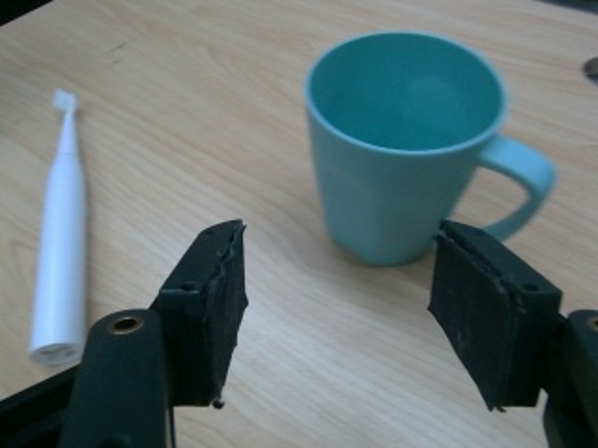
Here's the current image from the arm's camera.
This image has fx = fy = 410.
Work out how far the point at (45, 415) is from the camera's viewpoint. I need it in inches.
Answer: Approx. 2.5 inches.
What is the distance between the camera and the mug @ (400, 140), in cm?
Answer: Approx. 23.2 centimetres.
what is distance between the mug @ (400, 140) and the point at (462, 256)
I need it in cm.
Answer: Approx. 15.7 centimetres.
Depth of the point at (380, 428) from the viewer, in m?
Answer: Approx. 0.188 metres.
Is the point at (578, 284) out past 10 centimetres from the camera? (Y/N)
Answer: Y.
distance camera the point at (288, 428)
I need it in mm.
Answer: Approx. 191 millimetres.
